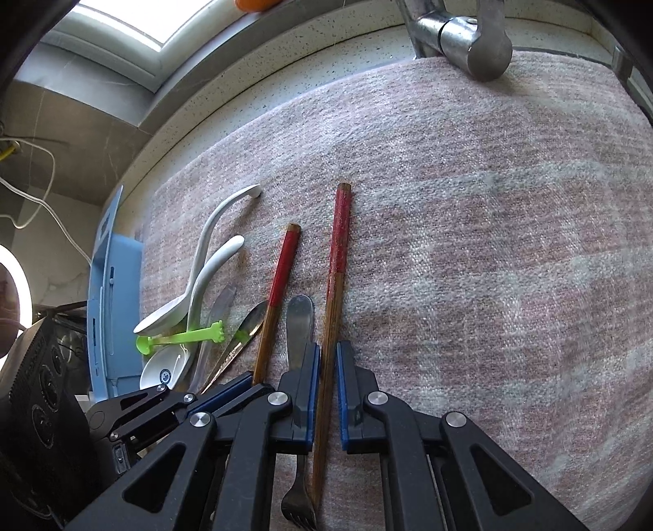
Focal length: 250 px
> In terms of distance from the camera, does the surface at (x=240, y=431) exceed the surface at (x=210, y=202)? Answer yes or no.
No.
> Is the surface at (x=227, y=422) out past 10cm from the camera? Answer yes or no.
No.
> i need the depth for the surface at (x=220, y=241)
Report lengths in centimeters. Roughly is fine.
17cm.
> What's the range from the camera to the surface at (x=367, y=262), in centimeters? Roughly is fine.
12cm.
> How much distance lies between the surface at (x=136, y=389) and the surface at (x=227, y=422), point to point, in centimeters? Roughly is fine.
27cm.
